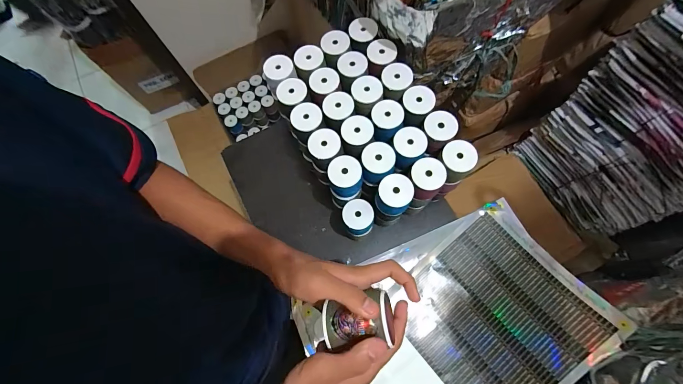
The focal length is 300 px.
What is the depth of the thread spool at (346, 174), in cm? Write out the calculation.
Edges: (344, 155), (344, 200)
Actual span ≈ 7.7 cm
Apparent span = 200 - 155 = 45 px
Depth = focal length * actual span / apparent span = 300 * 7.7 / 45 = 51.3 cm
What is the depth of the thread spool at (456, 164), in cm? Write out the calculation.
Edges: (457, 139), (457, 182)
Actual span ≈ 7.3 cm
Apparent span = 182 - 139 = 43 px
Depth = focal length * actual span / apparent span = 300 * 7.3 / 43 = 50.9 cm
